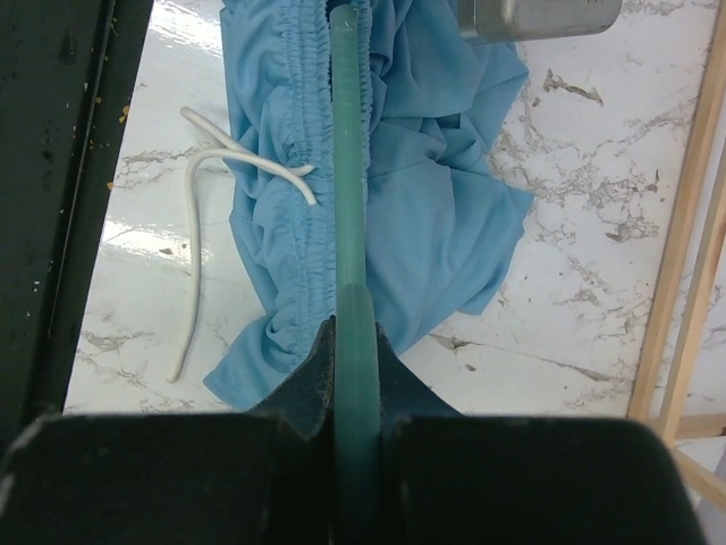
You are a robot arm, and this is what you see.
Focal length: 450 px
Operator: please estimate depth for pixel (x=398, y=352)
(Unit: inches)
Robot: About 14.7 in.
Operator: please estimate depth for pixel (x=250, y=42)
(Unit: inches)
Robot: About 11.4 in.
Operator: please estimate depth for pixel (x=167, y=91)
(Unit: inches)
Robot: About 12.6 in.
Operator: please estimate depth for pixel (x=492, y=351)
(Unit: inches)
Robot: About 16.7 in.
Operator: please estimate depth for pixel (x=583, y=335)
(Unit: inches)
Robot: About 17.5 in.
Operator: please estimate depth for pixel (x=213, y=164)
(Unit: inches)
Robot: About 13.3 in.
